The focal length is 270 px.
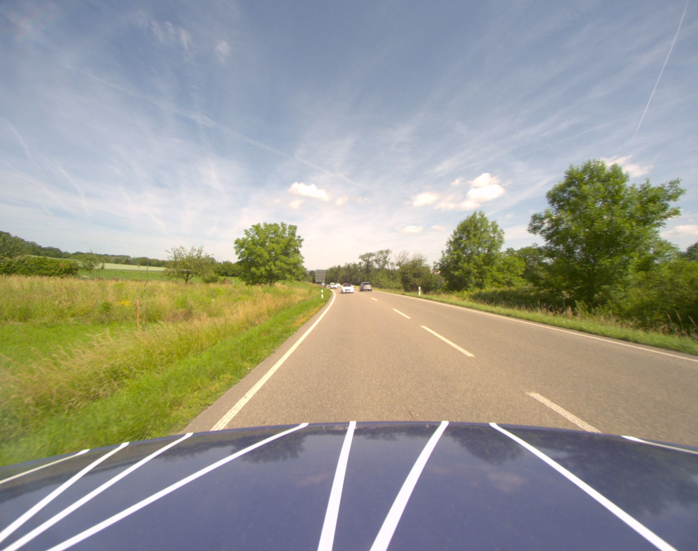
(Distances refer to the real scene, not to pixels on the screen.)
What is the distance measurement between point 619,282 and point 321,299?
22.7 metres

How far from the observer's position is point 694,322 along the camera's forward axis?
917 cm

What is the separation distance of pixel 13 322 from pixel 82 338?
421 cm

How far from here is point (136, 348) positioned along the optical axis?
6.09m

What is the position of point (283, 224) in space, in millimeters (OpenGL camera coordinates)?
(-9377, 7274, -39413)

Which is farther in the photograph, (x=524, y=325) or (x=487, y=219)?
(x=487, y=219)

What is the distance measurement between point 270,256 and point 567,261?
29980 millimetres

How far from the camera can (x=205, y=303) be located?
1471cm

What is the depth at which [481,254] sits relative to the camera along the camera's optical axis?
32960 millimetres

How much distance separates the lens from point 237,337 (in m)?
9.04

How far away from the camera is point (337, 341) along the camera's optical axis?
786 centimetres

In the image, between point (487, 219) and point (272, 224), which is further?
point (272, 224)

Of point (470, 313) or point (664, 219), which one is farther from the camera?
point (664, 219)

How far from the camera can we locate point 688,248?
5230 cm

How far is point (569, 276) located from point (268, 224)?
33672 mm

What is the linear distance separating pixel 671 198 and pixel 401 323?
19580 mm

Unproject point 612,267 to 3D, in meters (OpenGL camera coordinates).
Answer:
(15.95, 0.44, -16.27)

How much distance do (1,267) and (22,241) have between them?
21.9ft

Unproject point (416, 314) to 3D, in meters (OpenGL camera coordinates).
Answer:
(3.40, -1.95, -13.53)

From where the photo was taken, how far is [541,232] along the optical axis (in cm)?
2236

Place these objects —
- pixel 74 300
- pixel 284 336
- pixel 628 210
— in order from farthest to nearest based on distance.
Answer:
1. pixel 628 210
2. pixel 74 300
3. pixel 284 336

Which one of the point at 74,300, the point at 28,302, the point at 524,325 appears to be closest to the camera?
the point at 524,325

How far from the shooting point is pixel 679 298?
9929 millimetres
